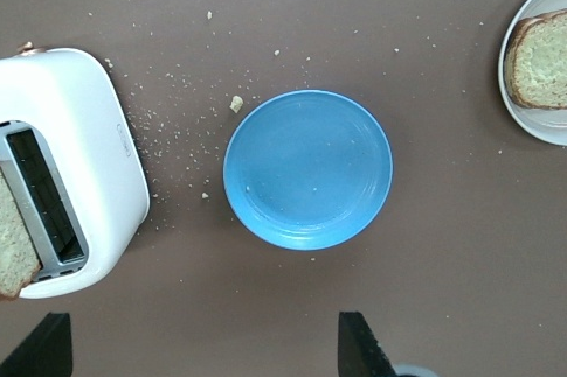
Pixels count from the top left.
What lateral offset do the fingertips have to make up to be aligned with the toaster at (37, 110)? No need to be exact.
The TCP must translate sideways to align with the toaster at (37, 110), by 16 centimetres to the left.
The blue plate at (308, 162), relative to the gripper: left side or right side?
The blue plate at (308, 162) is positioned to the gripper's right.
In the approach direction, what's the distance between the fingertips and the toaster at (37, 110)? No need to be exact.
In the gripper's forward direction, the gap from the tips to the toaster at (37, 110) measures 22 centimetres.
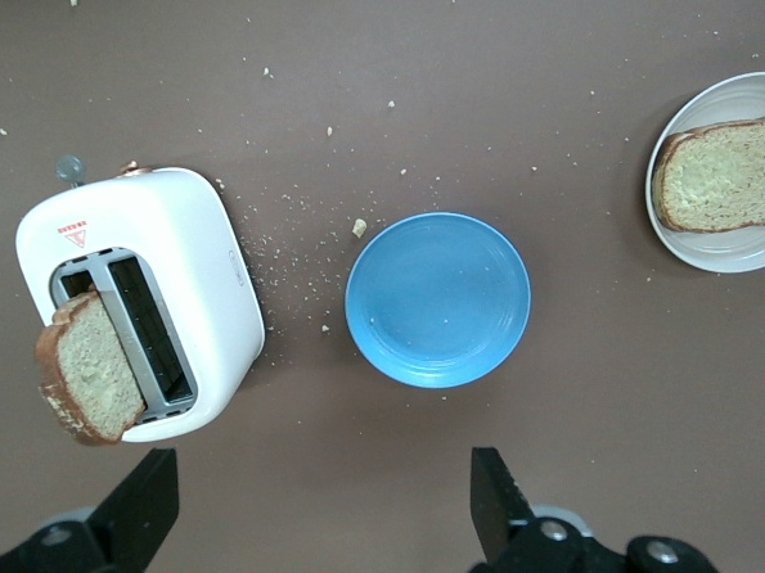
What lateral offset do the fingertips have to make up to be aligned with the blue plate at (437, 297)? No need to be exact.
The TCP must translate sideways to align with the blue plate at (437, 297), by 10 centimetres to the right.
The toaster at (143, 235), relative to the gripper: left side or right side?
The toaster at (143, 235) is positioned to the gripper's left.
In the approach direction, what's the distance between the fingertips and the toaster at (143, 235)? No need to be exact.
In the gripper's forward direction, the gap from the tips to the toaster at (143, 235) measures 22 centimetres.
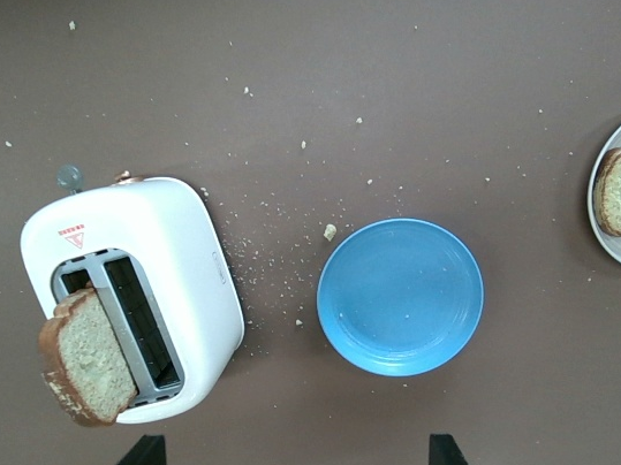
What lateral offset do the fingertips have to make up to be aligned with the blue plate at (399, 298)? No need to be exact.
The TCP must translate sideways to align with the blue plate at (399, 298), by 10 centimetres to the right.
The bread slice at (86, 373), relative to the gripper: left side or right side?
The bread slice at (86, 373) is positioned to the gripper's left.
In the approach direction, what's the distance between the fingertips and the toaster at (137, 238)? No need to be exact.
In the gripper's forward direction, the gap from the tips to the toaster at (137, 238) measures 22 centimetres.
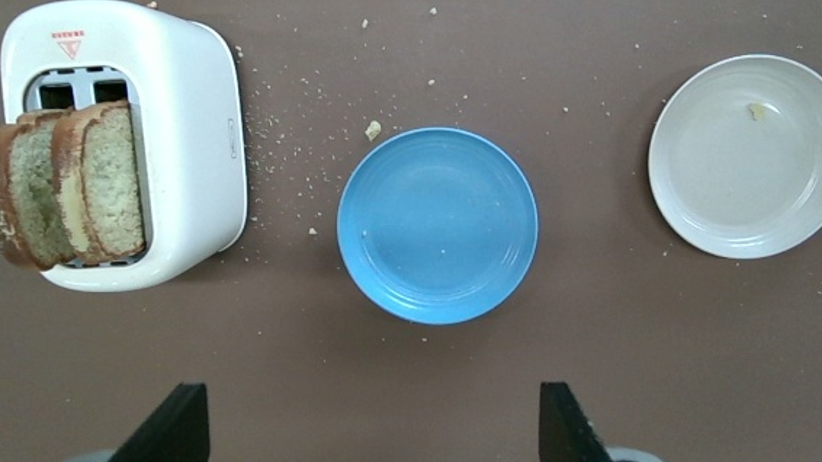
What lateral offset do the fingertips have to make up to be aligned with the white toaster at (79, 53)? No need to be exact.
The TCP must translate sideways to align with the white toaster at (79, 53), by 23 centimetres to the left.
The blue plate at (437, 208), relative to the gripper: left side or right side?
The blue plate at (437, 208) is positioned to the gripper's right.
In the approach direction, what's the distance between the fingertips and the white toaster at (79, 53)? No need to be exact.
In the gripper's forward direction, the gap from the tips to the white toaster at (79, 53) measures 25 centimetres.
